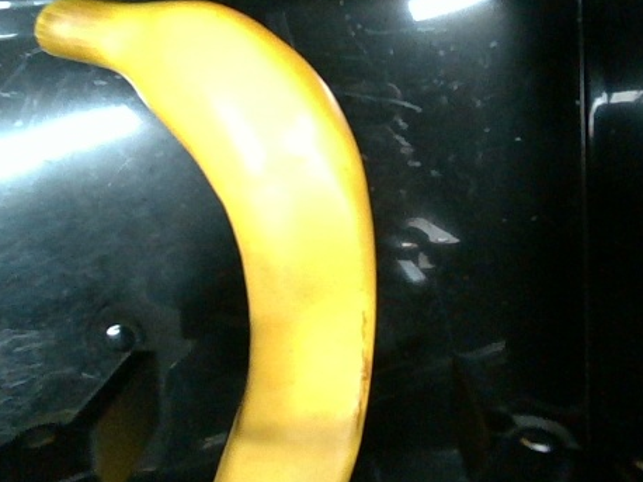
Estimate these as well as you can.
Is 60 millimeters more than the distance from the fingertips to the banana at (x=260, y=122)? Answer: No
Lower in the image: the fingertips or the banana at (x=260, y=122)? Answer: The fingertips
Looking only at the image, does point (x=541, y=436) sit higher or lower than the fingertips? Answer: Lower
